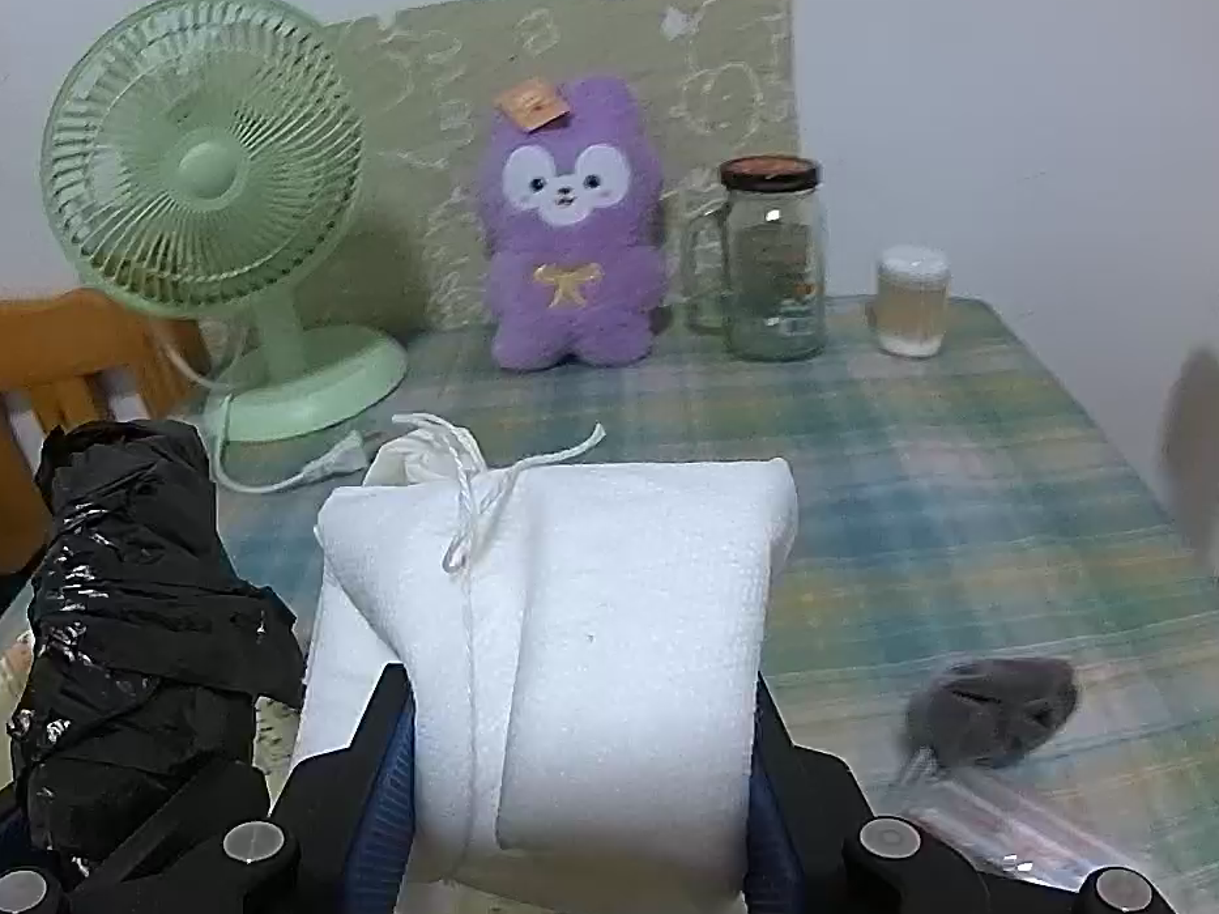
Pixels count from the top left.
Input: If the black roll were slid sideways to the nearer side edge of the photo, which edge would it reach, left or right?
Output: left
Input: To get the purple plush toy sliding toward the black roll, which side of it do I hit, left or right, camera view?
Output: right
Input: Suppose a light puff of air blows the purple plush toy slightly toward the camera's left. Do the purple plush toy and the green desk fan end up closer together or further apart?
Output: closer together
Input: Sweeping your gaze down the frame from its upper edge, which would you notice first, the black roll or the purple plush toy?
Output: the purple plush toy
Input: A crop window starts centred on the image; to move it farther from the green desk fan, should it slide left or right?
Output: right
